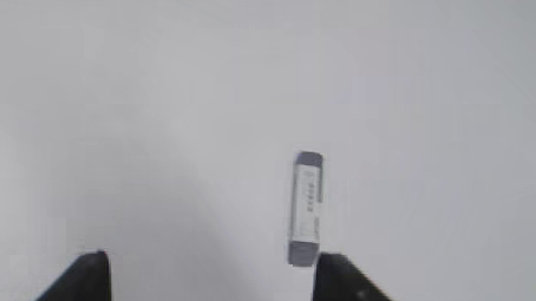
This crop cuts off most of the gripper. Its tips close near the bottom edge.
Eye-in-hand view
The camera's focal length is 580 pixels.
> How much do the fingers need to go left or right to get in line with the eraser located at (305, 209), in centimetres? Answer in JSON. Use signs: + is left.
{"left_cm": -5.5}
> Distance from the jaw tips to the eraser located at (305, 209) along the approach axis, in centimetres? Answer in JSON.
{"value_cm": 18.1}
